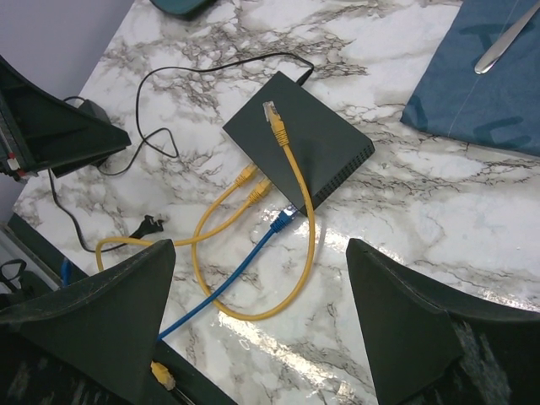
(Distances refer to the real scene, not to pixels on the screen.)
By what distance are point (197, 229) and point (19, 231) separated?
1.374ft

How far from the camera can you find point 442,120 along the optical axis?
31.1cm

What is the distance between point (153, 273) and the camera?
0.407 feet

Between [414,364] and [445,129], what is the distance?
28.3 cm

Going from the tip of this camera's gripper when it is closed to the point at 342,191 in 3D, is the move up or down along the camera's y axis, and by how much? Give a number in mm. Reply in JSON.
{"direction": "up", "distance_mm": 32}

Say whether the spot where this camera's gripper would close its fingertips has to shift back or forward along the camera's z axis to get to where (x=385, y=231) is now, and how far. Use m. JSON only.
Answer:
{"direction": "forward", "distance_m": 0.164}

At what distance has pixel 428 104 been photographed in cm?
32.2

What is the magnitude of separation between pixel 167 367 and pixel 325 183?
0.27 meters

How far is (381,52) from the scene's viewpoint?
37.8 centimetres

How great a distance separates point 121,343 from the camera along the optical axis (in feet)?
0.32

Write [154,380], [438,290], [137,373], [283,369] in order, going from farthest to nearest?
[154,380] → [283,369] → [137,373] → [438,290]

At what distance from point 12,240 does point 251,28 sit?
0.55 m

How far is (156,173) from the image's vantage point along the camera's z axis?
47.3 centimetres

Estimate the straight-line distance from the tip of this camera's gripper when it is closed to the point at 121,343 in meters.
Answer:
0.07

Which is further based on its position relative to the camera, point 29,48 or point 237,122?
point 29,48

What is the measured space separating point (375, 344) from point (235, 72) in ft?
1.44

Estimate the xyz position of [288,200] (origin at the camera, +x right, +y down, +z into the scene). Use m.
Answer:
(0.018, -0.004, 0.368)

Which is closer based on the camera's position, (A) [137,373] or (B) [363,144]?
(A) [137,373]

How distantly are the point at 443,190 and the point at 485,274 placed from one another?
8.0cm

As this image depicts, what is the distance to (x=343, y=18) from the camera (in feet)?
1.37

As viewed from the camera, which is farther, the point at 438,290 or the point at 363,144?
the point at 363,144

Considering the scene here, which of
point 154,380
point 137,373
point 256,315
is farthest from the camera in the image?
point 154,380

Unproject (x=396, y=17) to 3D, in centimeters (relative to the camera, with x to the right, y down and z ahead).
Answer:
(14.6, -22.0, 38.5)

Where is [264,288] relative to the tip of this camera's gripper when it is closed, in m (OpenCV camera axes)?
(-0.002, 0.069, 0.197)

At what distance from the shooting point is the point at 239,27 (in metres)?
0.50

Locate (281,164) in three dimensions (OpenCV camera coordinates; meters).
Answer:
(0.010, -0.043, 0.356)

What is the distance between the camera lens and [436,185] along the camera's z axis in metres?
0.31
